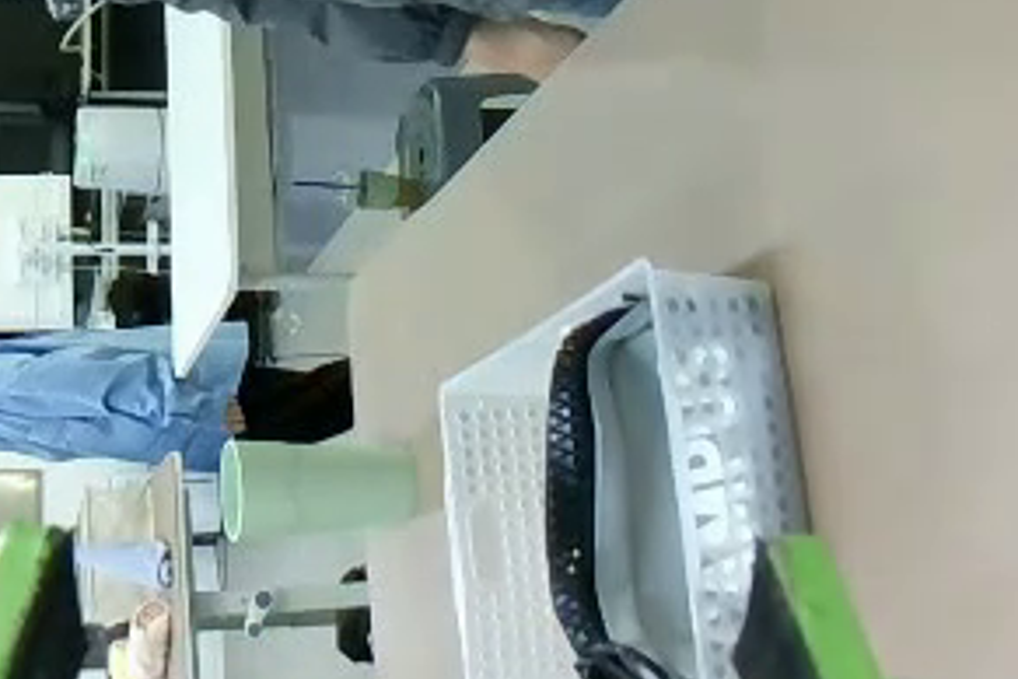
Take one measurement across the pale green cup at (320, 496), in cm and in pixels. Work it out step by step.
Real span ≈ 7.5 cm
Edge pixels: (320, 446), (320, 533)
Apparent span = 533 - 446 = 87 px
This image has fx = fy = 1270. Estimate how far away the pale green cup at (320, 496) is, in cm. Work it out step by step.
Distance = focal length * real span / apparent span = 1270 * 7.5 / 87 = 109.5 cm
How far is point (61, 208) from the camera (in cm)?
451.3
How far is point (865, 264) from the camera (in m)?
0.511
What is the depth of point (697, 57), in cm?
64.8
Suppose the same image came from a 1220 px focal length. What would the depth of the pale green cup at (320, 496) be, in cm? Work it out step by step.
Distance = focal length * real span / apparent span = 1220 * 7.5 / 87 = 105.2 cm
